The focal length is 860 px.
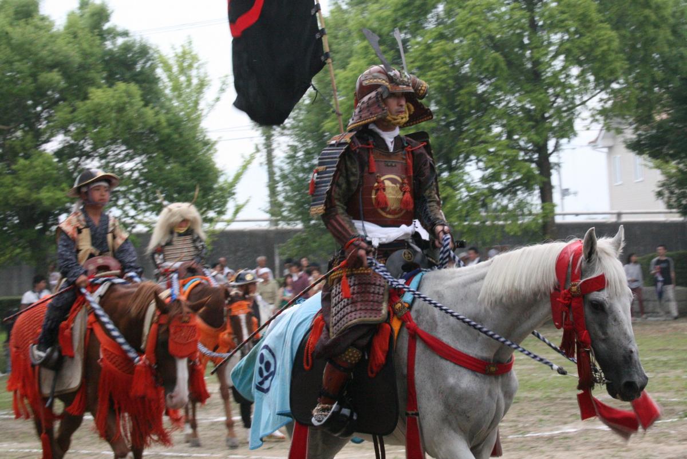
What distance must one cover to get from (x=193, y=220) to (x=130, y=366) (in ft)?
10.4

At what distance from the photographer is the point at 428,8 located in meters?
21.0

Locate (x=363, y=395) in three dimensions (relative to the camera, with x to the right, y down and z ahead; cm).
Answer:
(11, 96, 495)

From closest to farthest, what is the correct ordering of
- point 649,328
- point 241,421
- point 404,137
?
1. point 404,137
2. point 241,421
3. point 649,328

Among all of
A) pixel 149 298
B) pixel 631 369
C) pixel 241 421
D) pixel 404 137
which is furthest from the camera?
pixel 241 421

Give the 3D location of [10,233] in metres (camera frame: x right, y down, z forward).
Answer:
(-7.52, 0.09, 19.36)

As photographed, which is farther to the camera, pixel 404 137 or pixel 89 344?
pixel 89 344

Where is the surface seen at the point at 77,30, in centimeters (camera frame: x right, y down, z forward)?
(-655, -488, 2106)

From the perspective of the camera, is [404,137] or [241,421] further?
[241,421]

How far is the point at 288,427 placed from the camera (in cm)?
578

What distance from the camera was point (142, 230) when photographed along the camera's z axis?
25.5m

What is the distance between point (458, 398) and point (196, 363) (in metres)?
2.90

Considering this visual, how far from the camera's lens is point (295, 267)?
58.9ft

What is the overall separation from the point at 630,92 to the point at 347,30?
9.87 metres

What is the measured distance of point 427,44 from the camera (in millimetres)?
20828

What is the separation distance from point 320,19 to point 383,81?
43.1 inches

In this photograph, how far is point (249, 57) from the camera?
6.43 m

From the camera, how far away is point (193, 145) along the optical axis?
71.0ft

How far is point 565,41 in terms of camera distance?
65.8ft

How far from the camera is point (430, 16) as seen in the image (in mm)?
21375

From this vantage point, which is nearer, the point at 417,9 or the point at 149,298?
the point at 149,298

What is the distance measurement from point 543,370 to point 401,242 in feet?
29.4

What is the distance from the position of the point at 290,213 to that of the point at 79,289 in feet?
65.2
